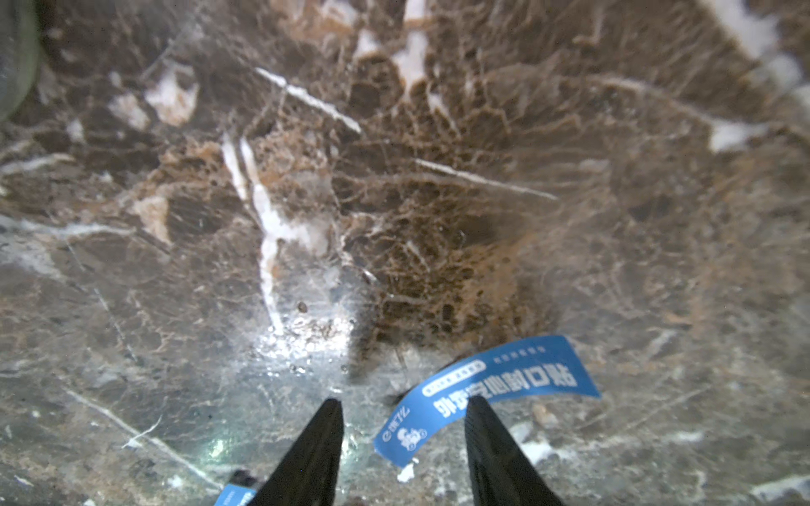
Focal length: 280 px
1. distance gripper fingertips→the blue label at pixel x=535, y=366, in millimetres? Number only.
44
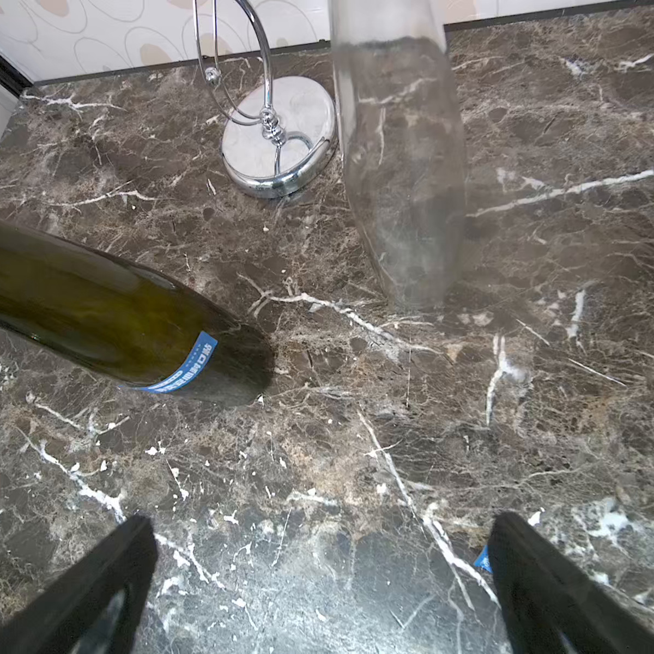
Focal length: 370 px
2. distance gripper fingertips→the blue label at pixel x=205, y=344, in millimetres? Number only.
190
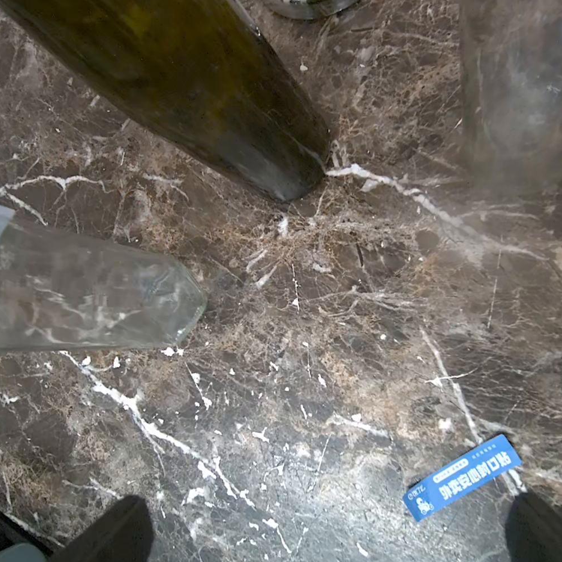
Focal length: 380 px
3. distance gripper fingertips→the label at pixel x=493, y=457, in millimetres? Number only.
186
